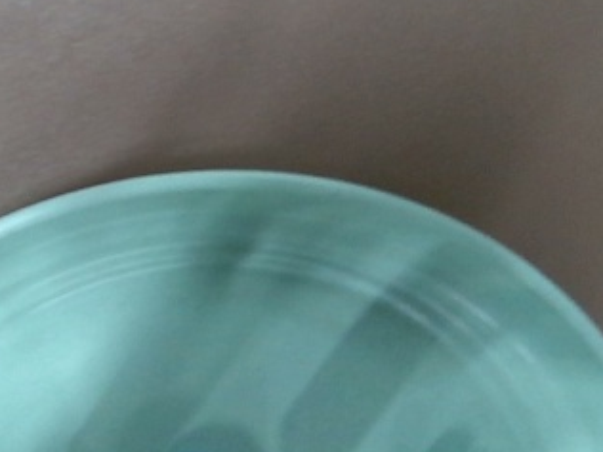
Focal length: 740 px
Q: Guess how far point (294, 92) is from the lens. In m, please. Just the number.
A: 0.154
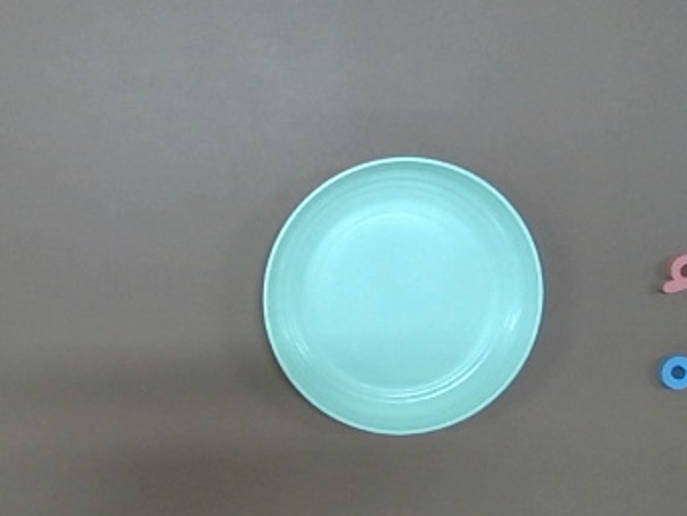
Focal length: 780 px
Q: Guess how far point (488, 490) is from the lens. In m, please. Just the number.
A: 0.606
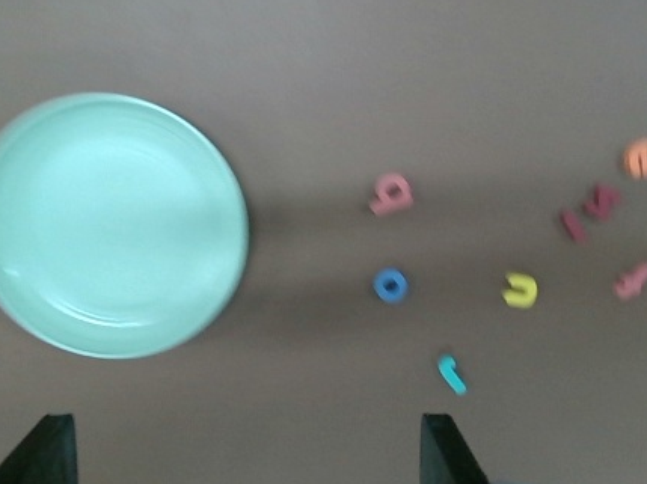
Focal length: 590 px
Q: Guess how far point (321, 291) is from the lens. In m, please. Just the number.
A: 0.473
